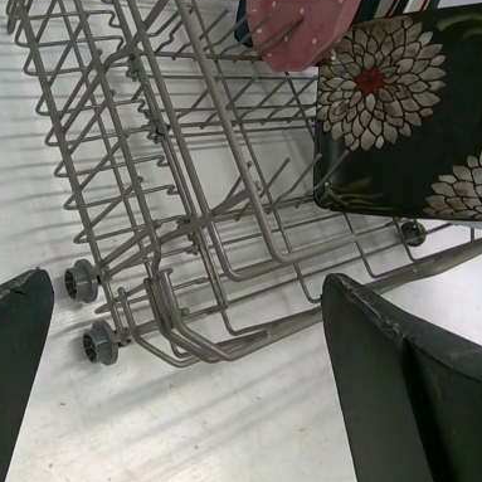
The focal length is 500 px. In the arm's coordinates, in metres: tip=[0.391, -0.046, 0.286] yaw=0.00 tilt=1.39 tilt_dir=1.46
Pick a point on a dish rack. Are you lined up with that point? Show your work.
Dish rack: at (176, 137)
Spot straight below the gripper: (1, 395)
Offset right in the image: about 0.031 m
Offset up in the image: about 0.112 m
Image right, in the arm's axes = (cos(yaw), sin(yaw)) = (cos(0.00), sin(0.00)) = (1.000, 0.000)
Image up, in the arm's axes = (-sin(yaw), cos(yaw)) = (0.000, 1.000)
Move = offset right * image right + offset up * image up = 0.031 * (1.000, 0.000) + 0.112 * (0.000, 1.000) = (0.031, 0.112) m
New position = tip + move = (0.391, -0.046) + (0.031, 0.112) = (0.422, 0.066) m
Length of the move = sqrt(0.031^2 + 0.112^2) = 0.116 m
Lined up (within 0.02 m)? 0.116 >= 0.02, so no
